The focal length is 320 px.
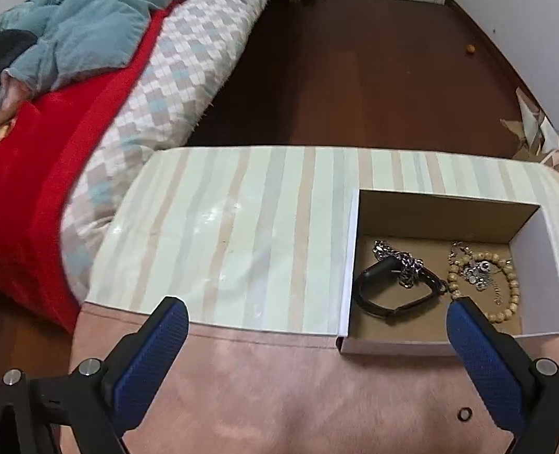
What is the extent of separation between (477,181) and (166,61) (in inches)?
21.59

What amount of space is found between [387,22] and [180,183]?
1723mm

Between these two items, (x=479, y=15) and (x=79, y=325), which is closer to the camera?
(x=79, y=325)

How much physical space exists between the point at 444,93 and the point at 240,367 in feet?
4.149

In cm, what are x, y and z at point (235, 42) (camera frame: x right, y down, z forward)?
(-10.7, -40.1, 61.4)

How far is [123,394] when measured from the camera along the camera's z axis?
0.221 feet

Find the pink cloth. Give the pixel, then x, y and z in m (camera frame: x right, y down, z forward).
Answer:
(293, 416), at (0.007, 0.154, 0.228)

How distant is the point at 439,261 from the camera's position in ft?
0.906

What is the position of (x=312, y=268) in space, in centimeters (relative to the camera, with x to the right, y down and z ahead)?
(3.0, 3.9, 29.5)

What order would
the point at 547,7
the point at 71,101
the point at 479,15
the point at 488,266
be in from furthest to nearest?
the point at 479,15 → the point at 547,7 → the point at 71,101 → the point at 488,266

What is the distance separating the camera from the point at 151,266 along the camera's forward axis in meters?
0.317

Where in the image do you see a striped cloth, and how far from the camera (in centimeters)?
(236, 218), 33.4 centimeters

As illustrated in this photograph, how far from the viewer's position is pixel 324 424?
0.723 ft

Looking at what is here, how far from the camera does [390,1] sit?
5.474ft

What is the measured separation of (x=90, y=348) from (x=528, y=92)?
156.9 cm

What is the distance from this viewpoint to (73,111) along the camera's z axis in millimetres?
411

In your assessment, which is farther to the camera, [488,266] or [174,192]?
[174,192]

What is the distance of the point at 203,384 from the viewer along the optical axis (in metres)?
0.249

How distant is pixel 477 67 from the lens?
1171 millimetres

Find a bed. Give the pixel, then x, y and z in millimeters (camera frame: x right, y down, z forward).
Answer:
(53,145), at (-329, -108, 364)
